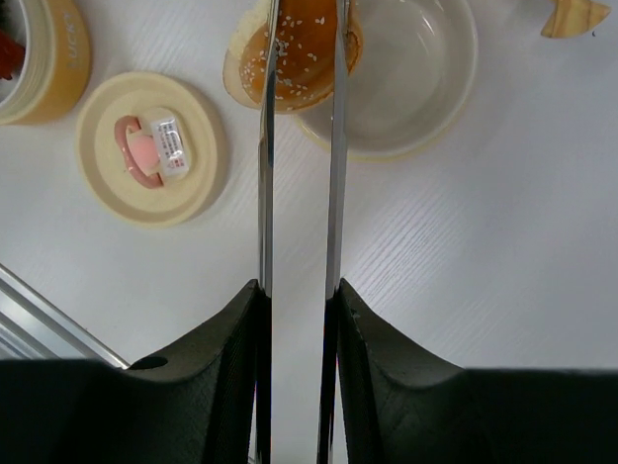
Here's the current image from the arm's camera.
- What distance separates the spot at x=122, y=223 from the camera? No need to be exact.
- Its depth is about 32 cm.
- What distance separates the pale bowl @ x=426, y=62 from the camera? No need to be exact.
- Its depth is about 25 cm.
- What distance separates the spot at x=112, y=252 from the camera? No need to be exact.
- Its depth is about 33 cm.
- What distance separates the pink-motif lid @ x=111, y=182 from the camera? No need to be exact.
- Its depth is about 30 cm.
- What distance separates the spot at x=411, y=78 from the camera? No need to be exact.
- Its depth is about 26 cm.
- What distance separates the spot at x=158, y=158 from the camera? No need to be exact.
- Its depth is about 28 cm.
